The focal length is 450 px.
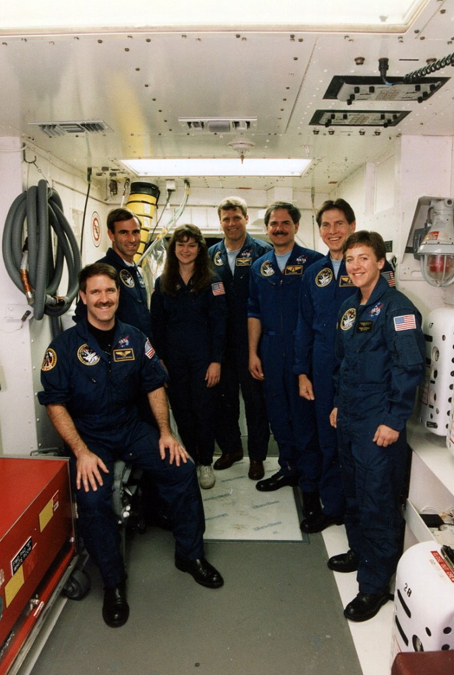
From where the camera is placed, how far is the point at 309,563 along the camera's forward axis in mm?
2410

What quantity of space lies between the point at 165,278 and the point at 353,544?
1.93 m

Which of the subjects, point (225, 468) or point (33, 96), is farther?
point (225, 468)

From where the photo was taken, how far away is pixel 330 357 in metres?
2.51

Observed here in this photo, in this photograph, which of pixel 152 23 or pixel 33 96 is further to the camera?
pixel 33 96

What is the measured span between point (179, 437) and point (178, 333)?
0.69 m

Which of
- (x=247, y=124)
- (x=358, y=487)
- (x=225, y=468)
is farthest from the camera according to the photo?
(x=225, y=468)

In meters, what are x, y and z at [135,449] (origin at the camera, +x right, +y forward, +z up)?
(-0.47, 2.31, -0.58)

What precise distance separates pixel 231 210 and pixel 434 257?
1359 millimetres

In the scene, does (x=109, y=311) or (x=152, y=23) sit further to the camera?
(x=109, y=311)

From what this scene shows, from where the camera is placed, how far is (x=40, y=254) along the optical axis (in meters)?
2.61

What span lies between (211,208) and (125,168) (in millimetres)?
1315

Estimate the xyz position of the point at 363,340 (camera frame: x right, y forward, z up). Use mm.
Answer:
(612, 2004, -12)

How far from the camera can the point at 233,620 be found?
2.04 meters

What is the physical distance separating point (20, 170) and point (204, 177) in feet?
5.81

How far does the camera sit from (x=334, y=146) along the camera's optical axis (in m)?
2.93

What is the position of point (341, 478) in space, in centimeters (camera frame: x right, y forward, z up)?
(61, 237, -75)

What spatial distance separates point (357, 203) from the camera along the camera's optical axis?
365 cm

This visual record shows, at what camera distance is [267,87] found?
77.8 inches

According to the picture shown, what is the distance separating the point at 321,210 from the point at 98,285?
4.33 ft

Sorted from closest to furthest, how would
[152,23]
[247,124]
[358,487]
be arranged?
[152,23] → [358,487] → [247,124]

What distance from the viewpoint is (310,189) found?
15.0 feet

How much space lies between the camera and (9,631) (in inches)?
64.2
